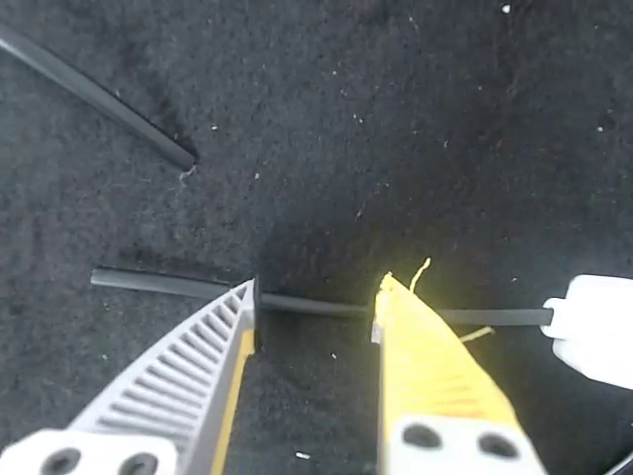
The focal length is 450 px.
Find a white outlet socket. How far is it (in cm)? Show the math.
Location: (596, 326)
Edges: (587, 275), (587, 376)
Span in the image = 376 - 275 = 101 px
Physical span ≈ 3.0 cm
Depth = focal length · physical span / span in the image = 450 · 3.0 / 101 = 13.4 cm
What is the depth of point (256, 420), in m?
0.14
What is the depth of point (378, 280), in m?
0.14
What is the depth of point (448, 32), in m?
0.14
